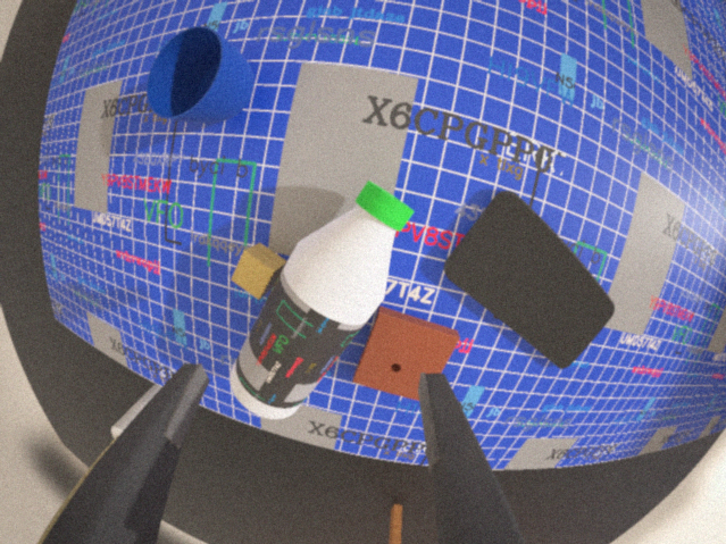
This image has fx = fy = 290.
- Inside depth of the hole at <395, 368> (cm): 1
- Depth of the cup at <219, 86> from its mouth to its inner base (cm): 5
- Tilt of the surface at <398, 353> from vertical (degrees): 90
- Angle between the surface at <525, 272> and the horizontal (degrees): 0
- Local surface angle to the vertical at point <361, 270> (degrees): 56
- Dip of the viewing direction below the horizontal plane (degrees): 72
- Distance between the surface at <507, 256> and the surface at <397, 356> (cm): 10
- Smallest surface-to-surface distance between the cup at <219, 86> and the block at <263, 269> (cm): 9
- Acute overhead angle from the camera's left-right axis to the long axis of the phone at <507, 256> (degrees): 35
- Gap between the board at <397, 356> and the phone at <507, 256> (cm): 3
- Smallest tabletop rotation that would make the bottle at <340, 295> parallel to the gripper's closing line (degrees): 56
